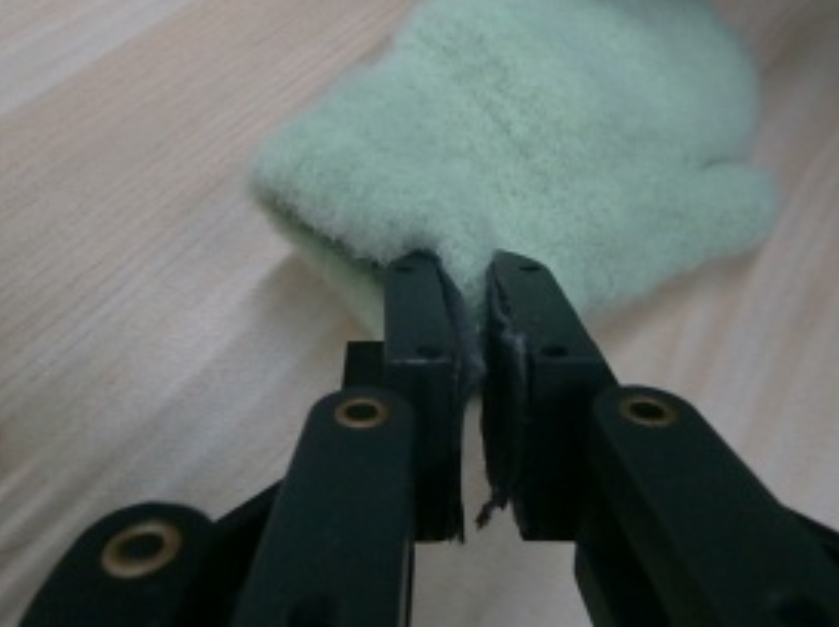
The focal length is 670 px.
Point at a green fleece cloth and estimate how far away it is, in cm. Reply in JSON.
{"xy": [536, 133], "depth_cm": 12.4}
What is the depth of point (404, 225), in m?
0.095
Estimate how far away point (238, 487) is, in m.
0.111
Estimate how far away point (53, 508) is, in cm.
10.5
